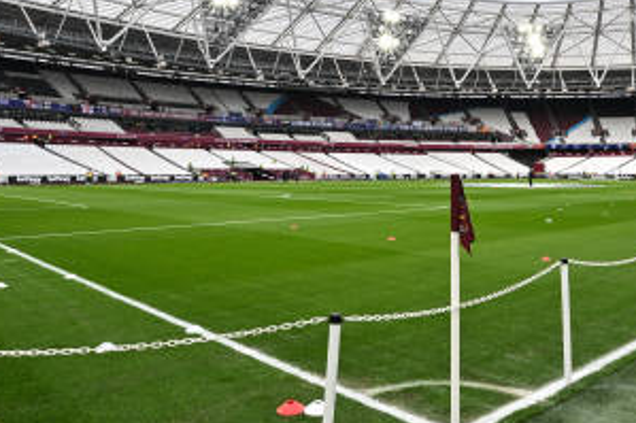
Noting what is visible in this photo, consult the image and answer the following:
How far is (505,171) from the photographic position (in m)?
76.8

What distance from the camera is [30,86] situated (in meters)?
63.3

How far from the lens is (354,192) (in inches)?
1431

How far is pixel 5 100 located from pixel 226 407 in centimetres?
6284

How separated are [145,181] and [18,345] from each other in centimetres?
4768

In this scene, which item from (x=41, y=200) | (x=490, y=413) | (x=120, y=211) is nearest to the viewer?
(x=490, y=413)

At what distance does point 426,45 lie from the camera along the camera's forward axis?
71.7 metres

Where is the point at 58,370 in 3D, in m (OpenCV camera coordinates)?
(-2.56, 1.56, 5.96)

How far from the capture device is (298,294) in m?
8.80

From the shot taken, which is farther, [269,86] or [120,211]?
[269,86]

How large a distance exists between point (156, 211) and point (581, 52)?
223ft

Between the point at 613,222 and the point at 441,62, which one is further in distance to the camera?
the point at 441,62

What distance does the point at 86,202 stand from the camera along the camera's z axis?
2772 cm

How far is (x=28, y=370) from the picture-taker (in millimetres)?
5974

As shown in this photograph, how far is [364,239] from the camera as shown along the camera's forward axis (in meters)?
14.6

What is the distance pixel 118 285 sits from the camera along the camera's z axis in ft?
31.5

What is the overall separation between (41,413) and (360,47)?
68.3 m

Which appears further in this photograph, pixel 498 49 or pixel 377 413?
pixel 498 49

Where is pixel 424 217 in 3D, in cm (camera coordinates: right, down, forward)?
(391, 17, 1982)

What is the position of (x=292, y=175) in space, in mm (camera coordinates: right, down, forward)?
(-2528, -4144, 60437)

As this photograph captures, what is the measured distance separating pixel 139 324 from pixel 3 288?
3559 mm

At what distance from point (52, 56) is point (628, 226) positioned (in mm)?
62629

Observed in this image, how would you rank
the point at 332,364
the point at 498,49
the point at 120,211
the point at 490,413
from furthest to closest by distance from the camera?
the point at 498,49 > the point at 120,211 > the point at 490,413 > the point at 332,364
